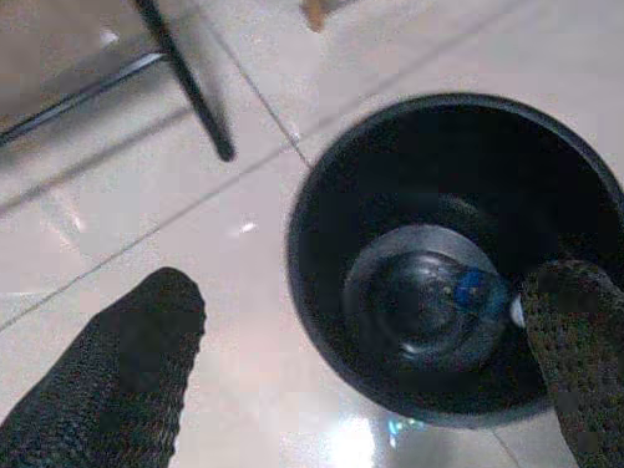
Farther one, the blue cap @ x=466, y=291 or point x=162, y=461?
the blue cap @ x=466, y=291

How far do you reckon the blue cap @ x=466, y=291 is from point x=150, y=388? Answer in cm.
54 cm

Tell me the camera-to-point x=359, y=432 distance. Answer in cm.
57 cm

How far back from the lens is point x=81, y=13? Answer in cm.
82 cm

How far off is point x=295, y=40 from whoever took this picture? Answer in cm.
74 cm

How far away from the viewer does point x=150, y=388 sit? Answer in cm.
7 cm

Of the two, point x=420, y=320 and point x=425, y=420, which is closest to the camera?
point x=425, y=420

